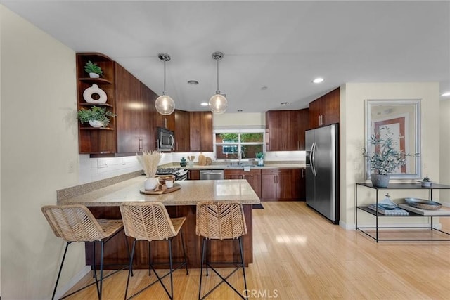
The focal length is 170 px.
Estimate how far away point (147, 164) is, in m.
2.010
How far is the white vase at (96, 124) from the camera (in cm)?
180.9
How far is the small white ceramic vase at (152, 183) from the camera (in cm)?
195.6
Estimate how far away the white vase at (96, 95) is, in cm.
187.7
